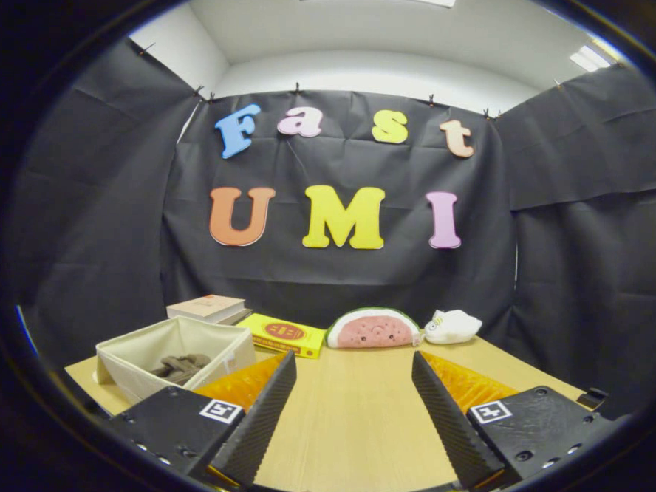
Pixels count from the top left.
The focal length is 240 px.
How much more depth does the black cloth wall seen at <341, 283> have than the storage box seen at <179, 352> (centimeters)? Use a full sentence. The black cloth wall seen at <341, 283> is more remote from the camera than the storage box seen at <179, 352> by 62.6 cm.
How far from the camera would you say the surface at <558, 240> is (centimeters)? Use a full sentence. The camera sees the surface at <558, 240> at a depth of 68.3 cm.
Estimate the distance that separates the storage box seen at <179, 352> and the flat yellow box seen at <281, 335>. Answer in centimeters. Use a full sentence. The distance from the storage box seen at <179, 352> to the flat yellow box seen at <281, 335> is 31.7 cm.
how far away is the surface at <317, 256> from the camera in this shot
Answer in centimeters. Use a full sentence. Along the camera's viewing axis, the surface at <317, 256> is 105.8 cm out.
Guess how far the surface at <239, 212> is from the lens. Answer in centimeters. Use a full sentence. The surface at <239, 212> appears at a camera distance of 109.8 cm.
